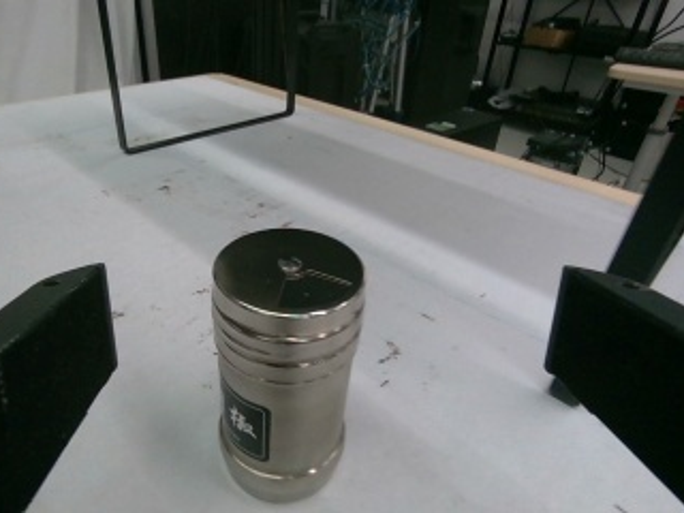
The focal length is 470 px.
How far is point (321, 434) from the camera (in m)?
0.136
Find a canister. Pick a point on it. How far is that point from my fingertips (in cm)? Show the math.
Where the fingertips would meet: pixel (322, 282), depth ~ 11.2 cm
Canister: pixel (287, 362), depth ~ 11.4 cm
Forward = object depth - fingertip depth = 11.4 - 11.2 = 0.2 cm
Right of the fingertips ~ -0.8 cm
Down from the fingertips ~ 2.0 cm
Straight-line distance = sqrt(forward**2 + right**2 + down**2) = sqrt(0.2**2 + (-0.8)**2 + 2.0**2) = 2.2 cm
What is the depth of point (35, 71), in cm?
158.2
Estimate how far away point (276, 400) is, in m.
0.122
